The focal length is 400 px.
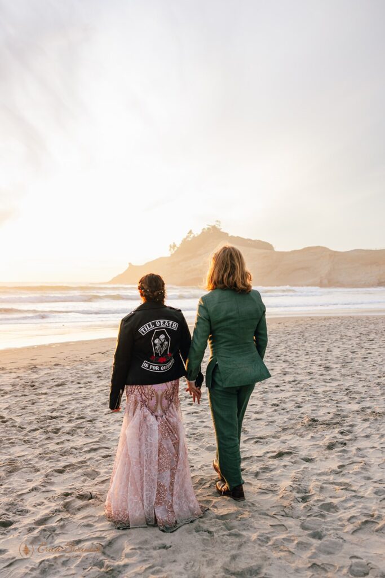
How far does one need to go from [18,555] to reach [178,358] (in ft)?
5.63

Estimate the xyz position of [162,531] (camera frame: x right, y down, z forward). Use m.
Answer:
(-0.22, 1.78, 2.92)

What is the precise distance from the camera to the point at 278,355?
9.25m

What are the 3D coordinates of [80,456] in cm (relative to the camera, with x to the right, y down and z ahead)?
(-121, 181, 431)

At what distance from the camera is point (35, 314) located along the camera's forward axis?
1977 cm

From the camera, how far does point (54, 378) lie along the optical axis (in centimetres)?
767

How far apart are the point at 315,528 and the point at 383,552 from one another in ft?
1.53

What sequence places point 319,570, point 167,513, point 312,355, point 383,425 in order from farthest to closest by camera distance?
point 312,355
point 383,425
point 167,513
point 319,570

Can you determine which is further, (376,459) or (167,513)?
(376,459)

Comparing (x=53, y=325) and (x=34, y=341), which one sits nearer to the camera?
(x=34, y=341)

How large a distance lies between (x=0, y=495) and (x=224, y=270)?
9.16ft

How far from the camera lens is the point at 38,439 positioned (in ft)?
15.5

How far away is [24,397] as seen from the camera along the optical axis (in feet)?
21.1

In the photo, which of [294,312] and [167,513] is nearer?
[167,513]

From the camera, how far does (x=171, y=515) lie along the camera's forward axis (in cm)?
298

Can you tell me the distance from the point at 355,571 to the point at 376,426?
8.71 feet

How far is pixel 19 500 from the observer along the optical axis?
136 inches

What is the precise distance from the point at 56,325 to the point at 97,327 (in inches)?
70.7

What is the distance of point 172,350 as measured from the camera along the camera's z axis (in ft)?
9.98

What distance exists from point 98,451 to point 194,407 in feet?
6.16

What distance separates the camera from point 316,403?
579 cm

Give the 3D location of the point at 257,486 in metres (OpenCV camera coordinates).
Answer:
(0.59, 1.79, 3.61)

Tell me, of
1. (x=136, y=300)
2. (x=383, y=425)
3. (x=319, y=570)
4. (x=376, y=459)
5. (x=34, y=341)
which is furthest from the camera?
(x=136, y=300)
